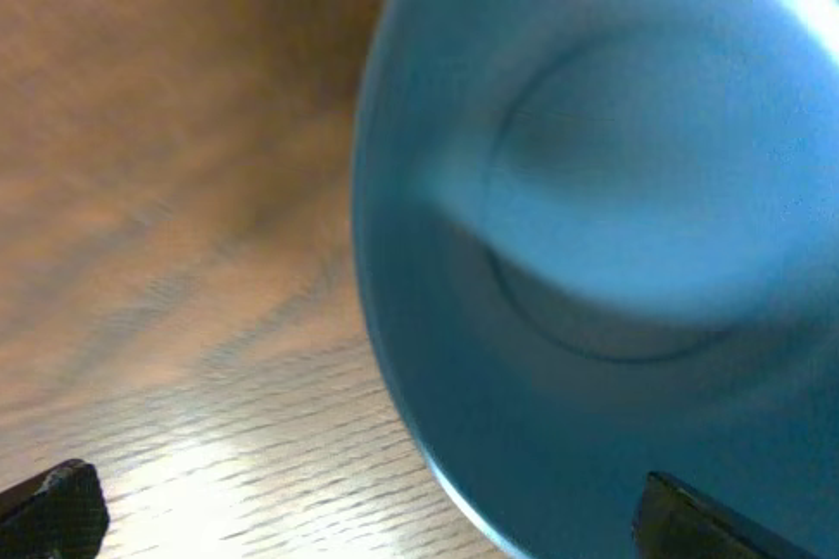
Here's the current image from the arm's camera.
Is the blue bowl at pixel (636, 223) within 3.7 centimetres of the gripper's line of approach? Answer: no
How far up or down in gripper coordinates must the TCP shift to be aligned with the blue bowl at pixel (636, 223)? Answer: up: 0.028 metres
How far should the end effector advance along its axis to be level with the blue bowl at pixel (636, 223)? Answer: 0.079 metres
